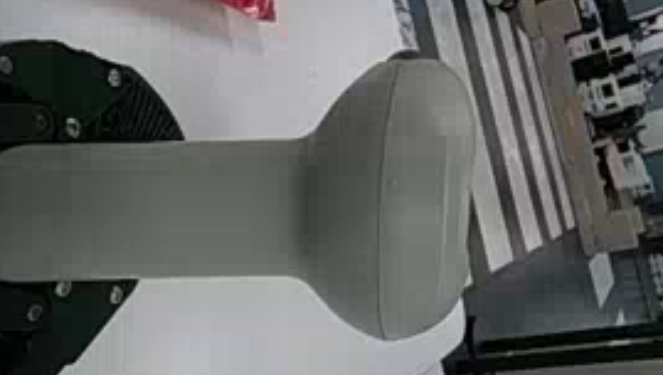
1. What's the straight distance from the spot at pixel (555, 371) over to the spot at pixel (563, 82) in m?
5.26 metres.
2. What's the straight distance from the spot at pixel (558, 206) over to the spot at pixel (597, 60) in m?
4.36 metres.
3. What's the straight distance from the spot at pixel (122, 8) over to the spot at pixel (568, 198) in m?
6.14 metres.
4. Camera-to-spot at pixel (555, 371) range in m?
2.74 metres.
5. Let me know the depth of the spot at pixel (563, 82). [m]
7.04 metres.
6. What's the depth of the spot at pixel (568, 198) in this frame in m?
5.81 metres.
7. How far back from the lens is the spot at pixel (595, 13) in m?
8.28 metres.
